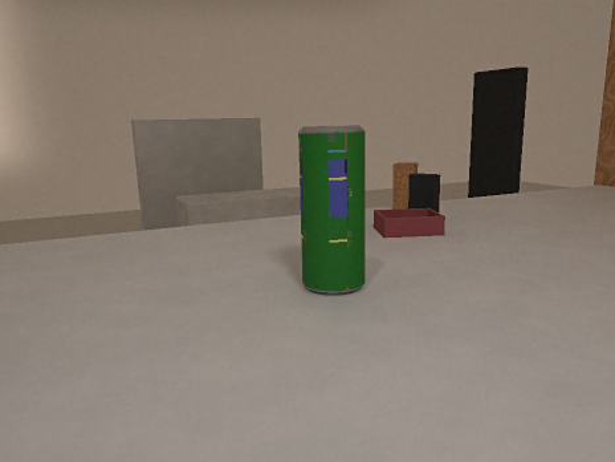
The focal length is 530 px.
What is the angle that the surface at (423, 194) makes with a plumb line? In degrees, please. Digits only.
0
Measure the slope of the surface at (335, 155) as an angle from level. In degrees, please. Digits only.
90
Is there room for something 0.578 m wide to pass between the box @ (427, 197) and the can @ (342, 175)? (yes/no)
no
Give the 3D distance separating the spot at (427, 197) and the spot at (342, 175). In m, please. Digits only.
0.317
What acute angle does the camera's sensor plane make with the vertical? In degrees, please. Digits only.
12
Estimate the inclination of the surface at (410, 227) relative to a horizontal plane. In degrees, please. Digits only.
90
